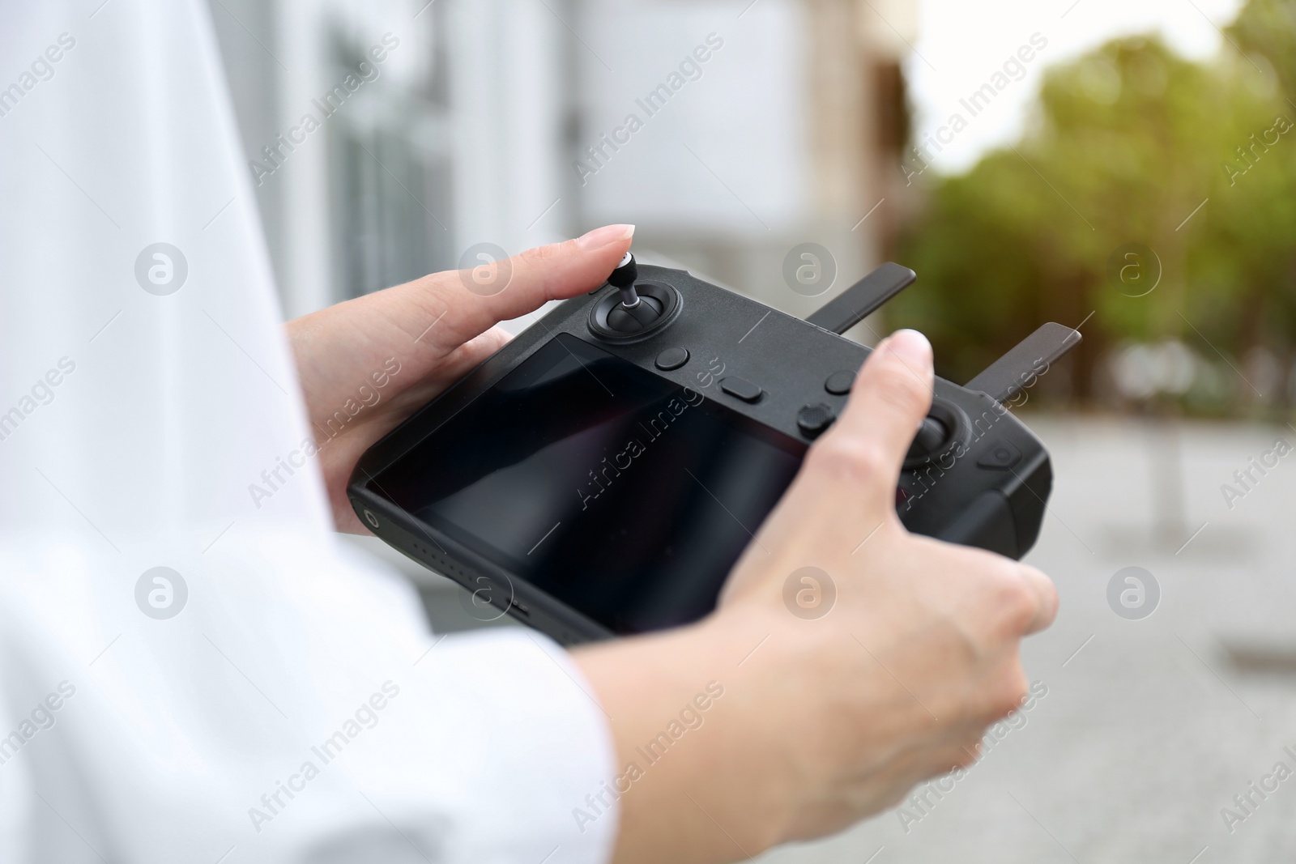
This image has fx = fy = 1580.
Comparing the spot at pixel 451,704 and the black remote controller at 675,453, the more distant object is the black remote controller at 675,453.
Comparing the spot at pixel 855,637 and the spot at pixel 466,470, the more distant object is the spot at pixel 466,470.
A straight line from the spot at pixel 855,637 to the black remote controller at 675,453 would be 8.8 cm long.
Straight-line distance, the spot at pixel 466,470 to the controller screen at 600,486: 4.1 cm.
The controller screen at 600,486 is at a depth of 39.3 cm.
